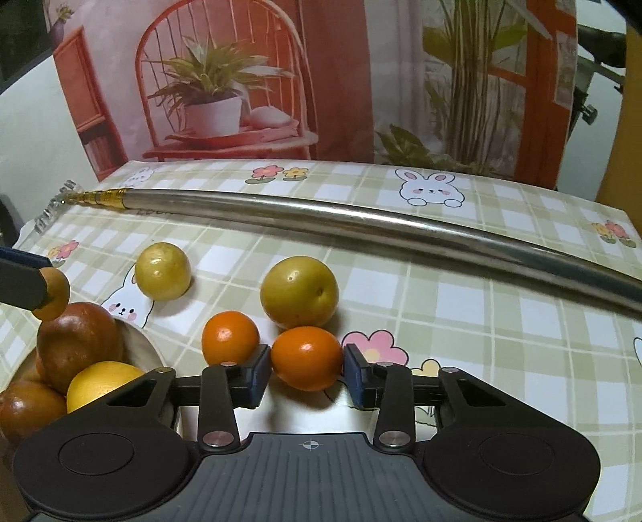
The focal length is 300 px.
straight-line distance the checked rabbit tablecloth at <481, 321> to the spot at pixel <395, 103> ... 18.6 inches
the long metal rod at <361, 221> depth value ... 9.5 inches
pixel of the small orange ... <307, 357>
